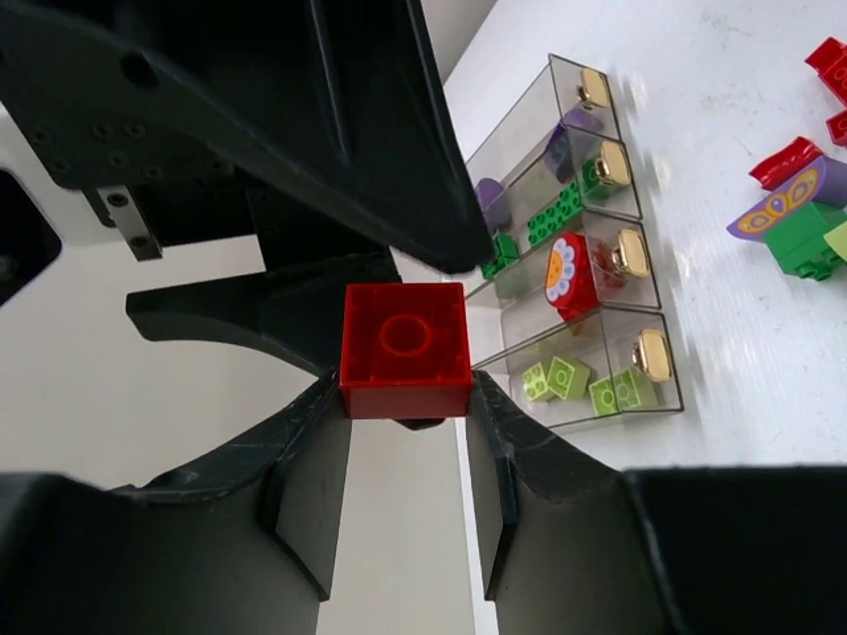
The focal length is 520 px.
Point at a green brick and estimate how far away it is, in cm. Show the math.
Location: (569, 376)
Edge pixels: (562, 399), (571, 360)
Size in the image = √((571 − 562)² + (399 − 360)²) = 40 px
Physical size ≈ 3.8 cm
Distance = focal length × physical size / size in the image = 520 × 3.8 / 40 = 49.4 cm
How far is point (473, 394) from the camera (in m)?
0.125
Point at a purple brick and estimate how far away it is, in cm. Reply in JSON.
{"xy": [822, 181], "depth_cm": 28.1}
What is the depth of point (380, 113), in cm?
11.3
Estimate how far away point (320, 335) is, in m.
0.179
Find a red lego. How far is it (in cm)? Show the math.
Location: (404, 349)
Edge pixels: (406, 283), (406, 418)
Size in the image = 418 − 283 = 135 px
Physical size ≈ 3.6 cm
Distance = focal length × physical size / size in the image = 520 × 3.6 / 135 = 13.9 cm
